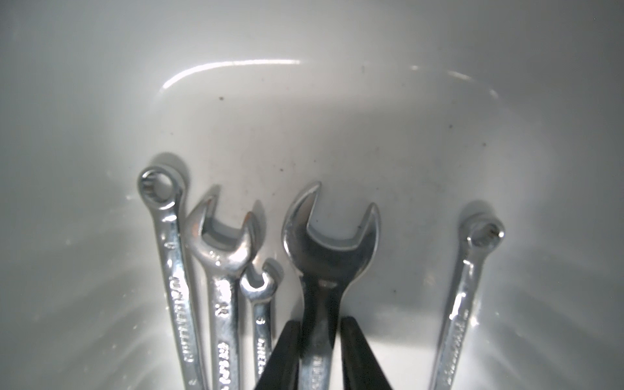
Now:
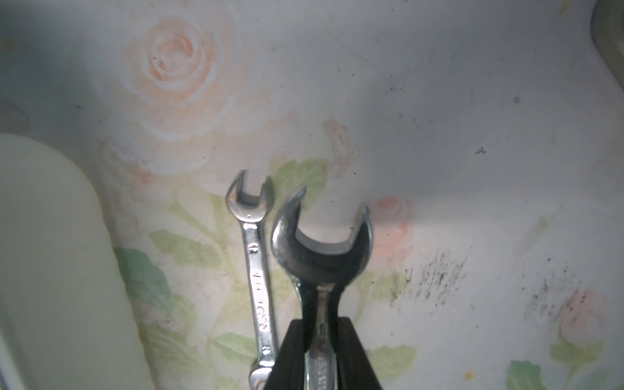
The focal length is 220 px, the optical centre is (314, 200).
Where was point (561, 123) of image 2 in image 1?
out of view
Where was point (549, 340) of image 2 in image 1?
out of view
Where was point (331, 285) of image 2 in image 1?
moved
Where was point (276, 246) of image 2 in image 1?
moved
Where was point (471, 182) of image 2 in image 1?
out of view
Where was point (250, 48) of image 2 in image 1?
out of view
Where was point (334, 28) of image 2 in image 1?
out of view
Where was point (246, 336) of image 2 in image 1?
out of view
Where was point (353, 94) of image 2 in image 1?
out of view
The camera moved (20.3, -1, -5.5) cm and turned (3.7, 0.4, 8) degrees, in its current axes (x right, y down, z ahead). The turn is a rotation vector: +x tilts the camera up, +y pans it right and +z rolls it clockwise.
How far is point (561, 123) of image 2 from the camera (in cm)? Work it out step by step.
Same point in image 1: out of view, so can't triangulate
Depth ≈ 13.1 cm
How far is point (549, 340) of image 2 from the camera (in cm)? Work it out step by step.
Same point in image 1: out of view, so can't triangulate
Depth ≈ 16.0 cm
